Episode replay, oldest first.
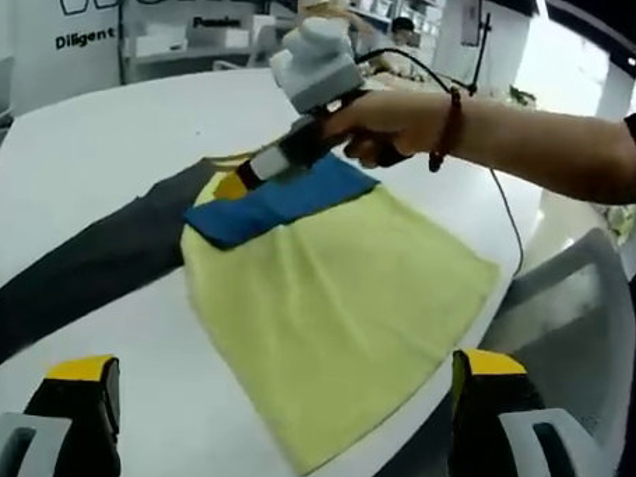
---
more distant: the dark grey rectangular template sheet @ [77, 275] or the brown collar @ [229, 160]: the brown collar
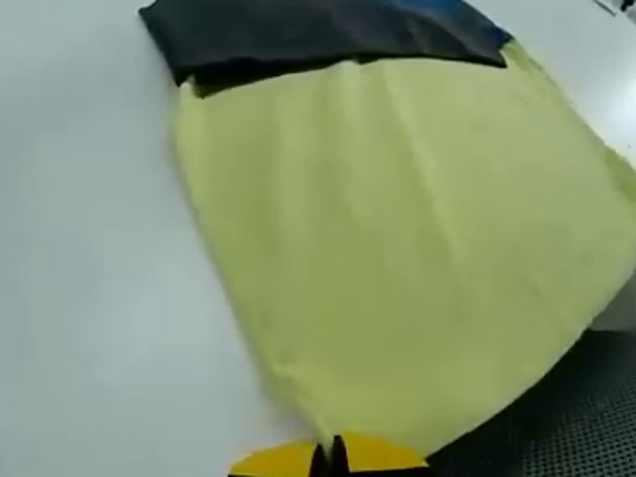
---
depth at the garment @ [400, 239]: 18 cm
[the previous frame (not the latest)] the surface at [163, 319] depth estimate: 24 cm
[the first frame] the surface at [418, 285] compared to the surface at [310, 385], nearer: the surface at [310, 385]
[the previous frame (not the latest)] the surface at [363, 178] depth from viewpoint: 50 cm
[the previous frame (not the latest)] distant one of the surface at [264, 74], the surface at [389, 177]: the surface at [264, 74]
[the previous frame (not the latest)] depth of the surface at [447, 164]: 66 cm
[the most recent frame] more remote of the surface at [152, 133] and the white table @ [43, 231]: the surface at [152, 133]
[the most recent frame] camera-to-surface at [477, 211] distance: 19 cm
